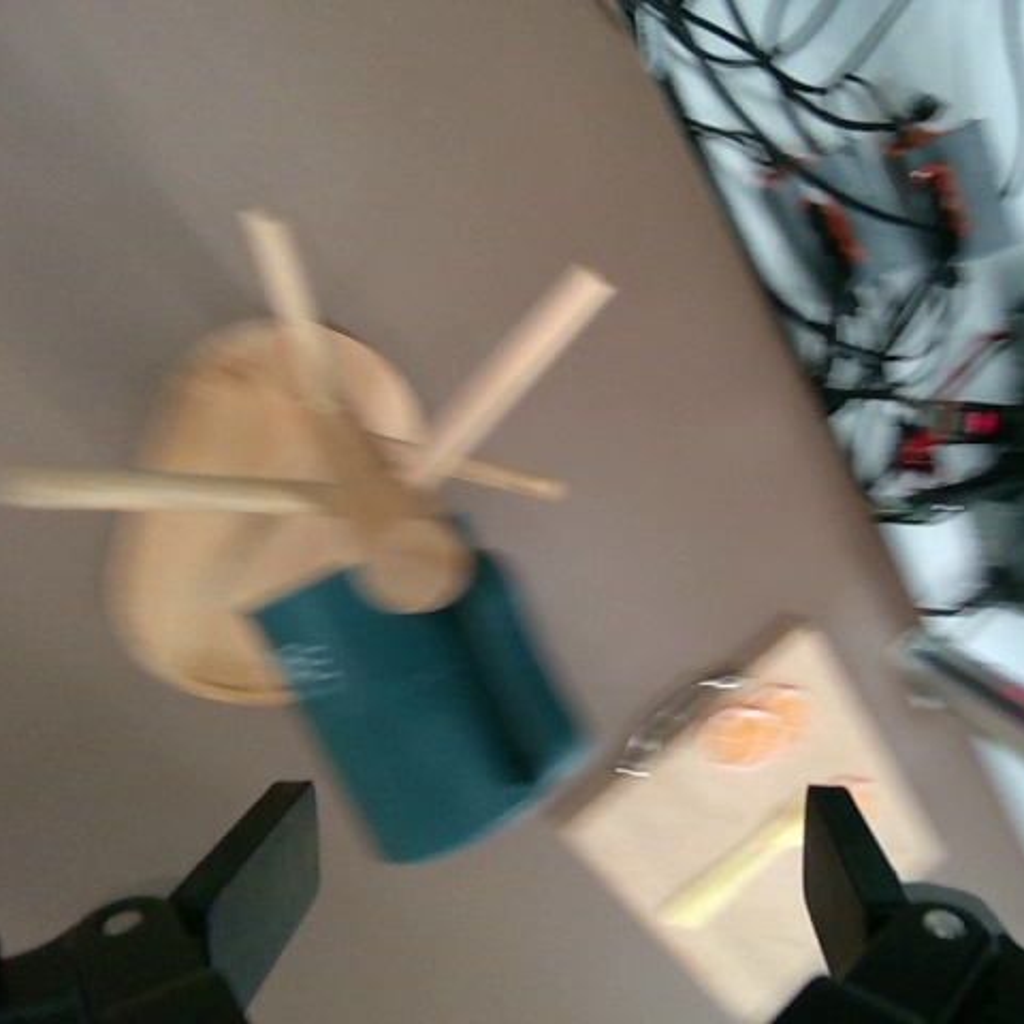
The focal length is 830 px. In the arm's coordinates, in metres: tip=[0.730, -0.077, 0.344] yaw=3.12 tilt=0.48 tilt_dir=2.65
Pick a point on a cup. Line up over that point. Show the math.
Cup: pixel (427, 715)
Spot straight below the gripper: (449, 656)
Gap right in the picture ≈ -0.008 m
Gap up in the picture ≈ -0.017 m
Picture right, in the arm's axes = (cos(yaw), sin(yaw)) = (cos(3.12), sin(3.12)) = (-1.000, 0.022)
Picture up, in the arm's axes = (-sin(yaw), cos(yaw)) = (-0.022, -1.000)
Move = gap right * picture right + gap up * picture up = -0.008 * (-1.000, 0.022) + (-0.017) * (-0.022, -1.000) = (0.008, 0.017) m
Target = tip + move = (0.730, -0.077) + (0.008, 0.017) = (0.738, -0.060) m
Length of the move = sqrt(0.008^2 + 0.017^2) = 0.019 m
Lined up to begin with (within 0.02 m)? 0.019 < 0.02, so yes
